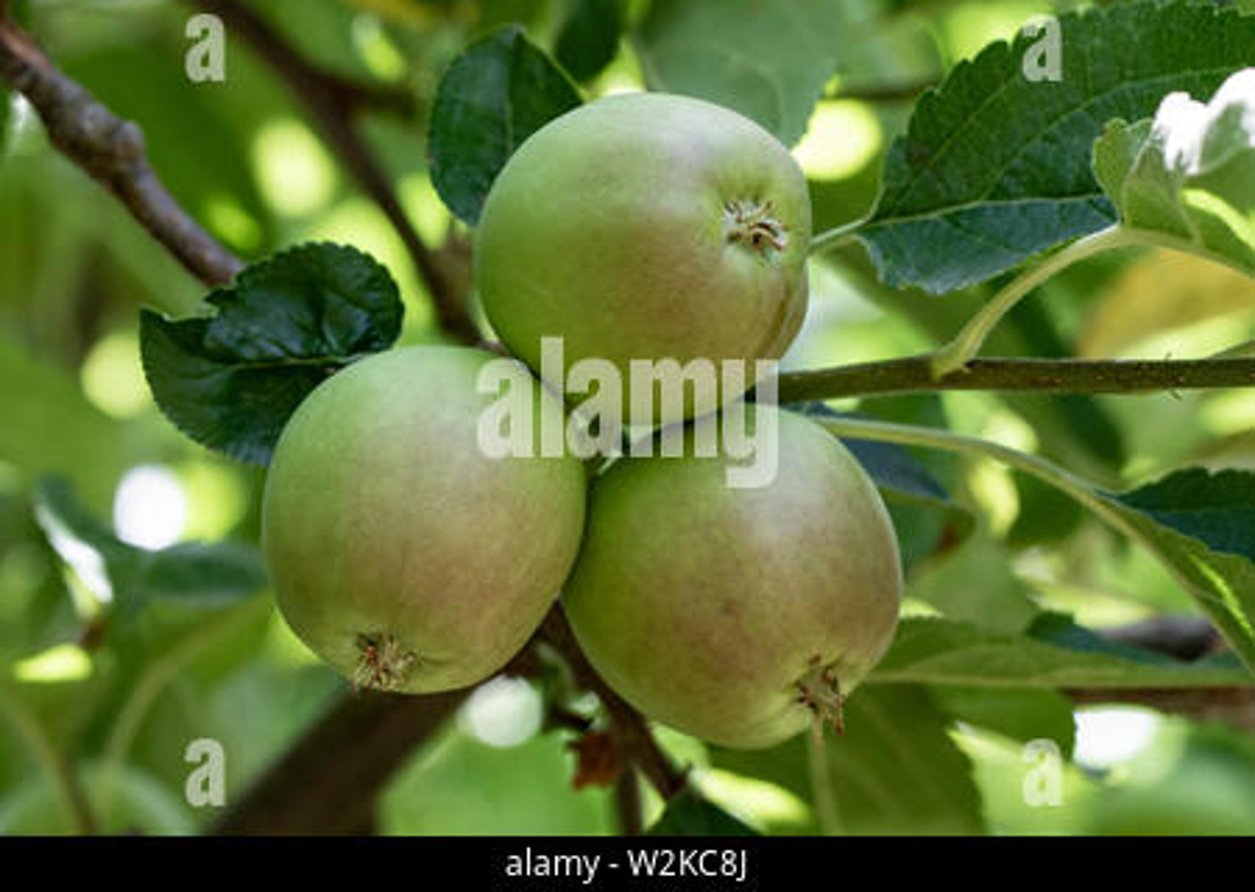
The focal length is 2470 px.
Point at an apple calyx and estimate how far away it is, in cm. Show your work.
Pixel: (824, 701)
Edge pixels: (818, 667), (821, 742)
Apparent size = sqrt((821 - 818)**2 + (742 - 667)**2) = 75 px
True size ~ 1.2 cm
Distance = focal length * true size / apparent size = 2470 * 1.2 / 75 = 39.5 cm
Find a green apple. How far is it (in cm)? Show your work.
Pixel: (416, 522)
Edge pixels: (389, 352), (442, 689)
Apparent size = sqrt((442 - 389)**2 + (689 - 352)**2) = 341 px
True size ~ 5.2 cm
Distance = focal length * true size / apparent size = 2470 * 5.2 / 341 = 37.7 cm
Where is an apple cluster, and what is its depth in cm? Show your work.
Pixel: (620, 525)
Edge pixels: (475, 681), (748, 124)
Apparent size = sqrt((748 - 475)**2 + (681 - 124)**2) = 620 px
True size ~ 9.6 cm
Distance = focal length * true size / apparent size = 2470 * 9.6 / 620 = 38.2 cm
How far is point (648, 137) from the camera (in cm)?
38.1
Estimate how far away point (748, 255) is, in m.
0.385
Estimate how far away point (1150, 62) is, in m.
0.408
